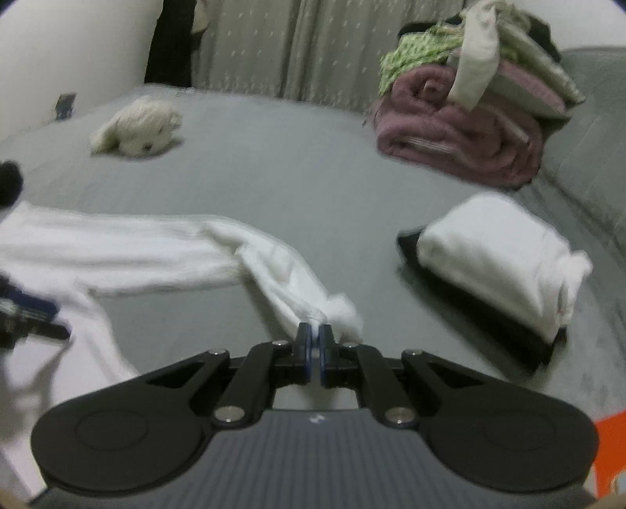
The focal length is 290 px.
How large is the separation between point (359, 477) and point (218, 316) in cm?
22.4

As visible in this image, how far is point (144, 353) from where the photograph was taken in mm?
194

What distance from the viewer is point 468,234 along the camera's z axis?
0.25 metres

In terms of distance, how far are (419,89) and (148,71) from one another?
2.24 meters

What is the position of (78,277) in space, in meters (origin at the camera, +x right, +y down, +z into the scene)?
(-0.246, 0.018, 0.228)

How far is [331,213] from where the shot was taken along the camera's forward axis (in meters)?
0.42

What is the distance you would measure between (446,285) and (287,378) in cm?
22.6

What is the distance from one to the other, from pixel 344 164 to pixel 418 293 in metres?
0.39

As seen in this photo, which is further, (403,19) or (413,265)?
(403,19)

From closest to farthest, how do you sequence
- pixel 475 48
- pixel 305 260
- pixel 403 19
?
pixel 305 260, pixel 475 48, pixel 403 19

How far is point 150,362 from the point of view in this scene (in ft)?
0.62

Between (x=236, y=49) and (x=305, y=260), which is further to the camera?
(x=236, y=49)

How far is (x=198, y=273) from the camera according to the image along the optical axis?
269 millimetres

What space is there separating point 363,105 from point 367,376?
2249 mm

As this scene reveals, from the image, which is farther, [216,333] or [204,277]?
[204,277]

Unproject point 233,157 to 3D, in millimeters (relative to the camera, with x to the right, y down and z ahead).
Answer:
(-162, -204, 541)

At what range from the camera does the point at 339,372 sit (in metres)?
0.09

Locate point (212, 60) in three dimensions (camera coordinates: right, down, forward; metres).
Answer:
(-0.831, -1.621, 1.855)

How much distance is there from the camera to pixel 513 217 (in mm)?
287

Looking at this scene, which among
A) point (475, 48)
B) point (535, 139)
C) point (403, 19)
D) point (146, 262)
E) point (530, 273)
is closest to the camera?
point (530, 273)

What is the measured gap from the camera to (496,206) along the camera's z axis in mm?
309

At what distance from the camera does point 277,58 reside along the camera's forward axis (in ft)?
5.94

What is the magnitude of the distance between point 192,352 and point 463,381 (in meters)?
0.20
